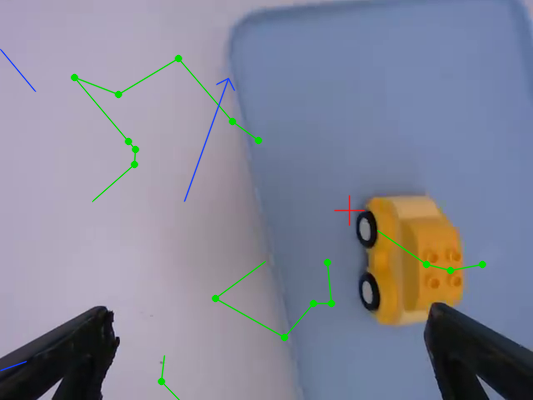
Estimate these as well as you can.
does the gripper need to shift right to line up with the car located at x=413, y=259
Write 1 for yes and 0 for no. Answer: 1
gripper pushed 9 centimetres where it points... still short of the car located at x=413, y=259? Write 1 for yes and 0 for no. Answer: 1
